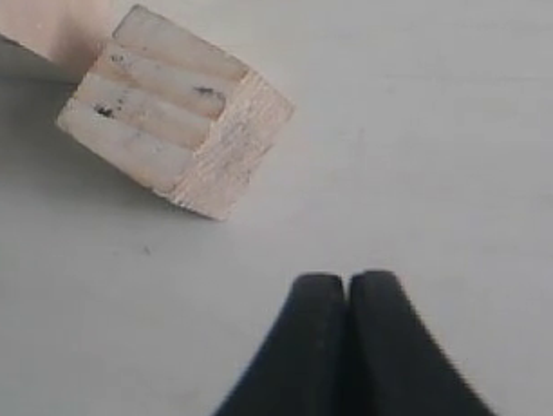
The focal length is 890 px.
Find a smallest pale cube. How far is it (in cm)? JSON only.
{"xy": [167, 107], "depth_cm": 28.5}
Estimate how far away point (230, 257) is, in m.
0.319
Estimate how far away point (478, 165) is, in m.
0.305
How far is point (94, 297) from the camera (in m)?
0.329
